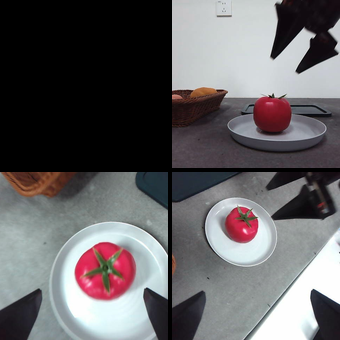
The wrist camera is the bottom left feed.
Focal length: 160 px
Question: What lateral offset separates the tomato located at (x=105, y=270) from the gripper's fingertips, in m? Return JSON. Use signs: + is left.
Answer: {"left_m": -0.015}

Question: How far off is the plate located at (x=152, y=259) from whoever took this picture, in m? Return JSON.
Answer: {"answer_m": 0.233}

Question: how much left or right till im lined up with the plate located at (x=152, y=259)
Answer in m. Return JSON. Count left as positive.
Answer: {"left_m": -0.088}

